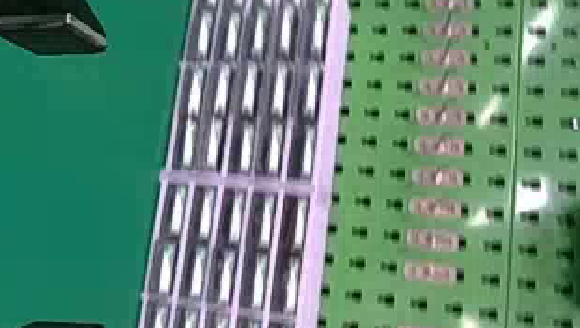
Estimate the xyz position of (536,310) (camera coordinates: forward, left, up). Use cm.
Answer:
(56.1, -35.6, -21.2)

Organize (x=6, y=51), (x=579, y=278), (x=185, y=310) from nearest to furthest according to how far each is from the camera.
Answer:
(x=6, y=51) → (x=185, y=310) → (x=579, y=278)

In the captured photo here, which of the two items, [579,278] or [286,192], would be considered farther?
[579,278]

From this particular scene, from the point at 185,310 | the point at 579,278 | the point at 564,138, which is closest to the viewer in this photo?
the point at 185,310

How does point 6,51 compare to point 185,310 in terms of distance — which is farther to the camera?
point 185,310

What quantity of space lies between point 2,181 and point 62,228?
0.08 meters

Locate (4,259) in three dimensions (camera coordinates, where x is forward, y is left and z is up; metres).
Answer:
(0.352, 0.253, -0.085)

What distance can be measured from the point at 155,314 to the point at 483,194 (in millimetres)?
506

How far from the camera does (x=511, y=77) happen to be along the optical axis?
2.099ft

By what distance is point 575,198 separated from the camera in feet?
1.91

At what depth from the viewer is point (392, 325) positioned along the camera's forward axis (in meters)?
0.60

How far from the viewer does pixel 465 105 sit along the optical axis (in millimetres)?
646

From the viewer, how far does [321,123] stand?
52.6cm

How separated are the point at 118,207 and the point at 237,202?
0.477 ft

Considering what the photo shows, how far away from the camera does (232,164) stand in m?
0.54

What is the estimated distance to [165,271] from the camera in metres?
0.53

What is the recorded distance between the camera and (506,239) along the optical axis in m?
0.59

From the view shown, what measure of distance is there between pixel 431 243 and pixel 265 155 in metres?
0.29

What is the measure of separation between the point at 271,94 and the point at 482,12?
0.40m

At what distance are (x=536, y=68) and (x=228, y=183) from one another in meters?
0.51

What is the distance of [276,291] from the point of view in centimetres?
49.7

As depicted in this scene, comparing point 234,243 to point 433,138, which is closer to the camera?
point 234,243

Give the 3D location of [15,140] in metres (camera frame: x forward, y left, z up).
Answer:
(0.363, 0.246, 0.021)
